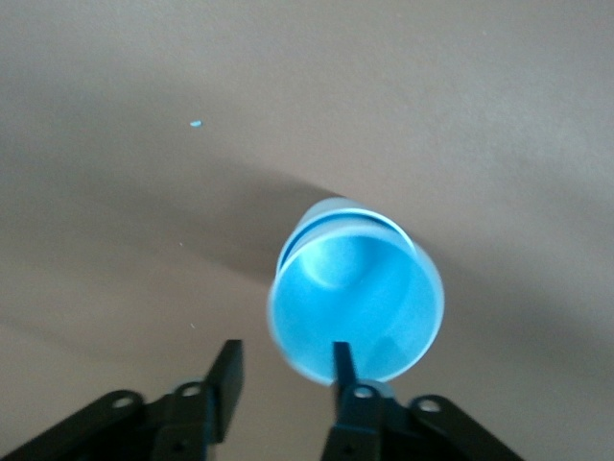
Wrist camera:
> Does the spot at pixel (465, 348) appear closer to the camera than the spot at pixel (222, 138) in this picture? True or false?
False
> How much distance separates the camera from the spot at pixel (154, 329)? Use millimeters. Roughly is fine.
302 millimeters
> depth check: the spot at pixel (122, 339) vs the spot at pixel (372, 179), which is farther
The spot at pixel (122, 339)
